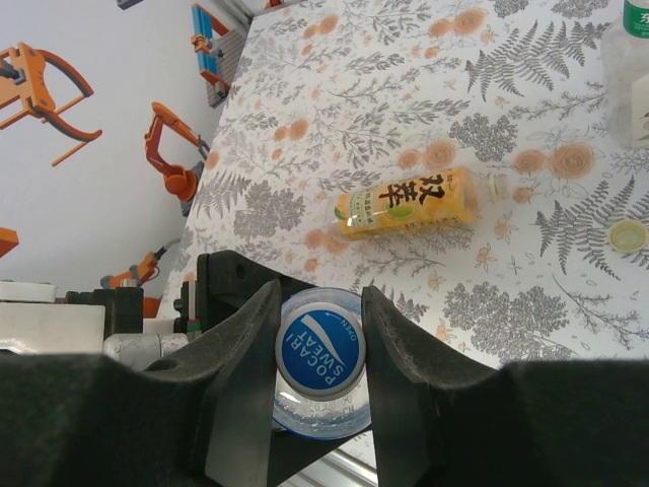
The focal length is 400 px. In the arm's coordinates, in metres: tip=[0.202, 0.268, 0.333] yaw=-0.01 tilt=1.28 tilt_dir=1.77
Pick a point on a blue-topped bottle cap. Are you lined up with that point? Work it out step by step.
Blue-topped bottle cap: at (320, 352)
Going straight down, the gripper lands at: (511, 351)
Offset right in the image ≈ 0.012 m (as if seen from straight overhead; perspective puts the point's pixel left of the landing spot)
Offset up in the image ≈ -0.023 m
Image right, in the arm's axes = (cos(yaw), sin(yaw)) = (cos(-0.01), sin(-0.01)) = (1.000, -0.010)
Image up, in the arm's axes = (-sin(yaw), cos(yaw)) = (0.010, 1.000)
Move = offset right · image right + offset up · image up = 0.012 · (1.000, -0.010) + (-0.023) · (0.010, 1.000) = (0.012, -0.023) m
Target = tip + move = (0.202, 0.268) + (0.012, -0.023) = (0.214, 0.245) m
Length of the move = √(0.012² + (-0.023)²) = 0.026 m
Lined up (within 0.02 m)? 0.026 ≥ 0.02, so no
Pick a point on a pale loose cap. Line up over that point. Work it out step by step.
Pale loose cap: at (627, 236)
Going straight down, the gripper lands at: (511, 351)
Offset right in the image ≈ 0.115 m
Offset up in the image ≈ 0.098 m
Image right, in the arm's axes = (cos(yaw), sin(yaw)) = (cos(-0.01), sin(-0.01)) = (1.000, -0.010)
Image up, in the arm's axes = (-sin(yaw), cos(yaw)) = (0.010, 1.000)
Move = offset right · image right + offset up · image up = 0.115 · (1.000, -0.010) + 0.098 · (0.010, 1.000) = (0.116, 0.097) m
Target = tip + move = (0.202, 0.268) + (0.116, 0.097) = (0.318, 0.365) m
Length of the move = √(0.116² + 0.097²) = 0.151 m
Lined up already (within 0.02 m)? 0.151 ≥ 0.02, so no
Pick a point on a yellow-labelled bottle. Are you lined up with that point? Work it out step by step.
Yellow-labelled bottle: at (406, 203)
Going straight down, the gripper lands at: (511, 351)
Offset right in the image ≈ -0.076 m
Offset up in the image ≈ 0.158 m
Image right, in the arm's axes = (cos(yaw), sin(yaw)) = (cos(-0.01), sin(-0.01)) = (1.000, -0.010)
Image up, in the arm's axes = (-sin(yaw), cos(yaw)) = (0.010, 1.000)
Move = offset right · image right + offset up · image up = -0.076 · (1.000, -0.010) + 0.158 · (0.010, 1.000) = (-0.074, 0.159) m
Target = tip + move = (0.202, 0.268) + (-0.074, 0.159) = (0.128, 0.427) m
Length of the move = √((-0.074)² + 0.159²) = 0.175 m
Lined up (within 0.02 m)? 0.175 ≥ 0.02, so no
